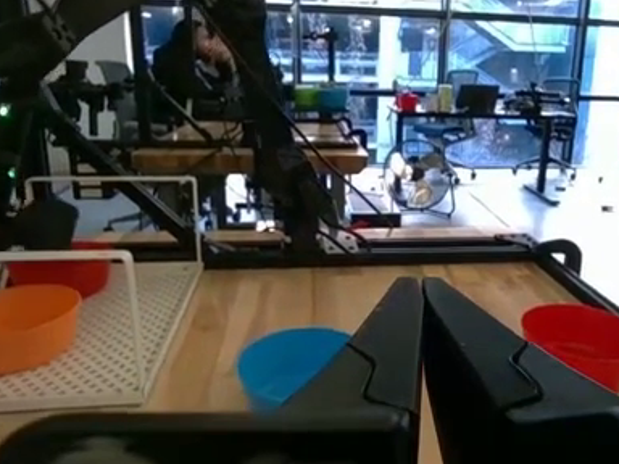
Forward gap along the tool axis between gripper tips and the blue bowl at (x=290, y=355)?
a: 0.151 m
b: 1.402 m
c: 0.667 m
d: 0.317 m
d: 0.317 m
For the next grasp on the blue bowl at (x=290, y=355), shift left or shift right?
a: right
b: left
b: left
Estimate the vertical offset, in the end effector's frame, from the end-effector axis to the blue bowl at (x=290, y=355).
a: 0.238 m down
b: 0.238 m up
a: 0.238 m down
